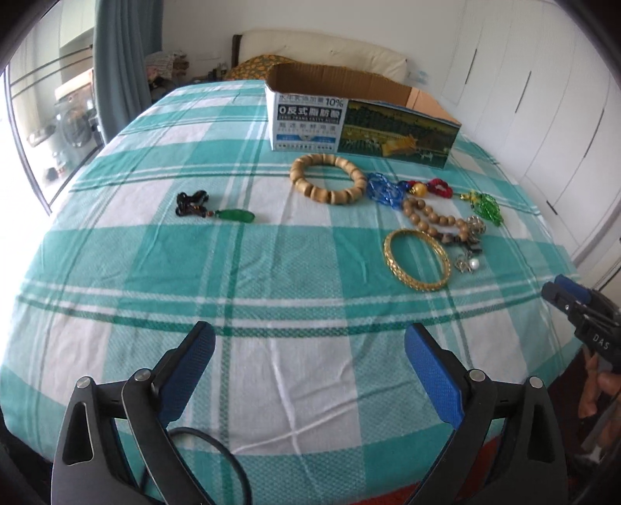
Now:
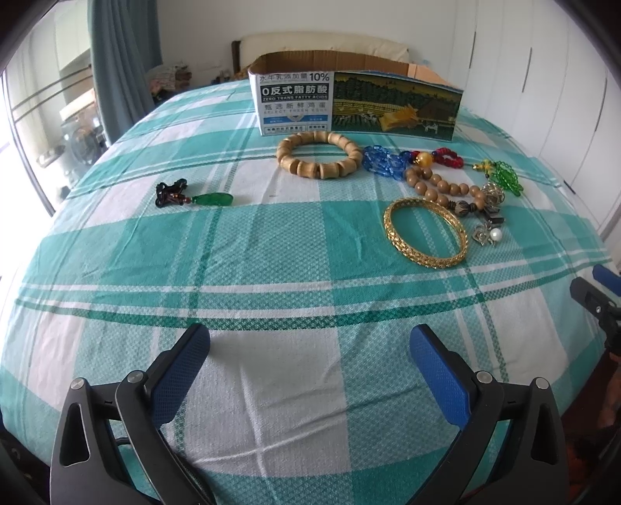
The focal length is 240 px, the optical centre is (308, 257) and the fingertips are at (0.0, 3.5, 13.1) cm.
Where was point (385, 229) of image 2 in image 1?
[385, 256]
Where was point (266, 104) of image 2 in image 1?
[281, 121]
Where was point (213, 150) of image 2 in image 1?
[226, 160]
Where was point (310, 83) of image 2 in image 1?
[325, 107]
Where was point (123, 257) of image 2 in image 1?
[147, 264]
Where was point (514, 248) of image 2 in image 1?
[488, 274]
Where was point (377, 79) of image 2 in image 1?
[386, 110]
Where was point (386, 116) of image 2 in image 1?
[388, 143]
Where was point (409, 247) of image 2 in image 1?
[404, 273]
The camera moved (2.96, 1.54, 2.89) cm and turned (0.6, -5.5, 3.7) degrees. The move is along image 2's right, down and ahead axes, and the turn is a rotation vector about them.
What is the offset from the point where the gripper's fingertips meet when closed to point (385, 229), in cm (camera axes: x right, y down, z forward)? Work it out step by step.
In image 1: (385, 256)
Lens distortion: small
Corrected for the turn = (385, 256) rotated by (-0.6, 5.5, -3.7) degrees = (411, 253)
Parallax in x = 411 - 385 = 26 px
Pixels from centre = 411 - 308 = 103 px
Depth = (focal length · move right - pixels from centre · move ahead) / parallax = (240 · 2.96 - 103 · 2.89) / 26 = (710.4 - 297.67) / 26 = 412.73 / 26 = 15.9 cm
Right of the camera ≈ 5.3 cm
Down from the camera ≈ -1.9 cm
Offset = (right, down, depth) - fingertips = (5.3, -1.9, 15.9) - (0.0, 3.5, 13.1) = (5.3, -5.4, 2.8) cm
Would the fingertips close on that exact spot? no
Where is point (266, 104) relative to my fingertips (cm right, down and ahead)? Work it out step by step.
In image 1: (281, 121)
Lens distortion: too large to triangulate
Depth ≈ 22.9 cm
Right of the camera ≈ -4.8 cm
Down from the camera ≈ -17.3 cm
Offset = (right, down, depth) - fingertips = (-4.8, -17.3, 22.9) - (0.0, 3.5, 13.1) = (-4.8, -20.8, 9.8) cm
Would the fingertips close on that exact spot? no
